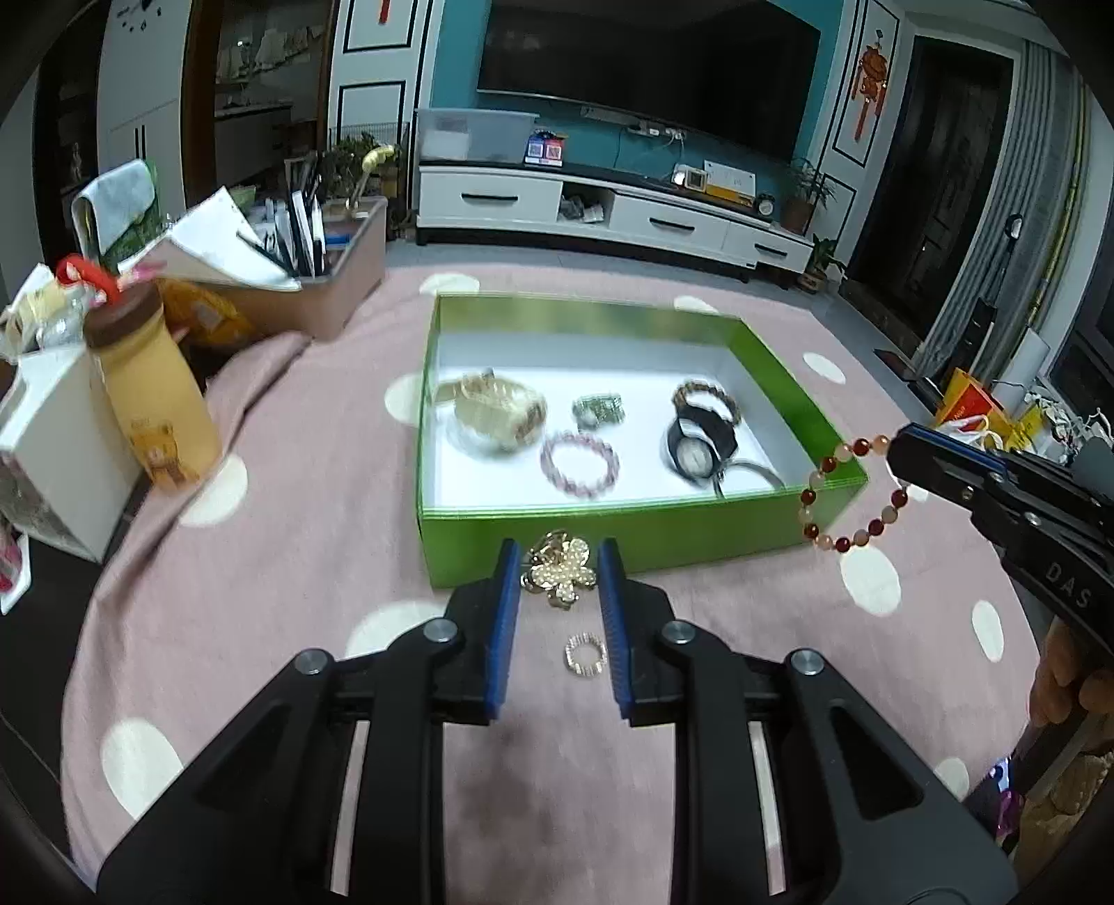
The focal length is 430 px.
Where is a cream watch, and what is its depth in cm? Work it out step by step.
Pixel: (500, 410)
Edge pixels: (446, 382), (540, 429)
Size in pixels = √((540 - 446)² + (429 - 382)²) = 105 px
Physical size ≈ 7.2 cm
Distance = focal length · physical size / size in pixels = 430 · 7.2 / 105 = 29.5 cm
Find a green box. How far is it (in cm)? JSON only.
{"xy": [655, 532], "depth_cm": 20.5}
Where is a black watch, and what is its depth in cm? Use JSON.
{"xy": [702, 441], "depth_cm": 28.8}
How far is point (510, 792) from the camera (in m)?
0.15
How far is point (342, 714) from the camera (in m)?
0.06
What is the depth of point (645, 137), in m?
1.70
